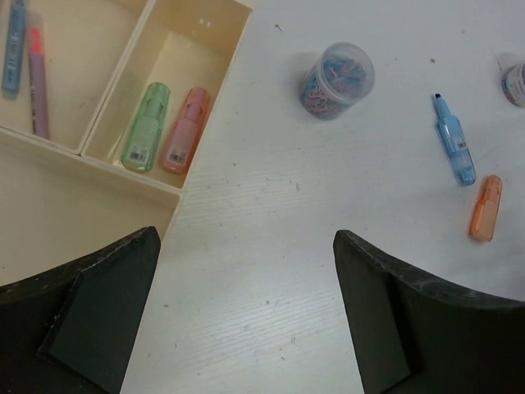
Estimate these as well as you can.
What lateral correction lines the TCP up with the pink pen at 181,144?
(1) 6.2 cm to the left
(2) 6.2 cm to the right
1
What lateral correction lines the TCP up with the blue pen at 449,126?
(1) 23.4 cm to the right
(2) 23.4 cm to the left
1
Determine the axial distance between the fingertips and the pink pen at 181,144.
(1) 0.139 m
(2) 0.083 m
1
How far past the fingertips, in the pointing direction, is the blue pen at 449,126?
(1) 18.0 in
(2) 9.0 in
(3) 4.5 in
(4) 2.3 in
2
